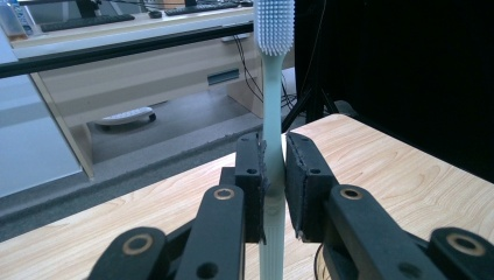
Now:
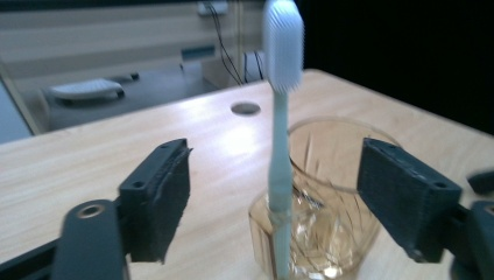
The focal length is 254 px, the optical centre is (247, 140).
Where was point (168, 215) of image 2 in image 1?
on the gripper
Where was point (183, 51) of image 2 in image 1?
[209, 77]
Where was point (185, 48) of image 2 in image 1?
[211, 73]
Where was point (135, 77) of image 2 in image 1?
[165, 102]
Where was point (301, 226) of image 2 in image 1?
out of view
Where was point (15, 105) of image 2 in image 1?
[65, 139]
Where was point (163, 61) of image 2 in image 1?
[191, 87]
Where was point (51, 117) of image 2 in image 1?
[93, 143]
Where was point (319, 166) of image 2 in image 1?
hidden
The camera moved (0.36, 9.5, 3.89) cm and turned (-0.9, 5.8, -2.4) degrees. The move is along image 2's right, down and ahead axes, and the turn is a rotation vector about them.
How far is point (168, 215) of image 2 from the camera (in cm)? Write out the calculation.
Same point in image 1: it moves with the camera, so can't triangulate
Depth by eye ~ 7.8 cm
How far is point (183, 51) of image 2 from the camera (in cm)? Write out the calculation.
Same point in image 1: (209, 77)
Lens distortion: small
Corrected for the turn = (209, 77) rotated by (0.9, -5.8, 2.4) degrees = (185, 69)
Shift in y = 69 - 51 = 18 px
Pixels from centre = 69 - 140 = -71 px
Depth = (focal length * move down - pixels from centre * move ahead) / shift = (254 * 9.5 - (-71) * 3.89) / 18 = (2413 - (-276.19)) / 18 = 2689.19 / 18 = 149.4 cm
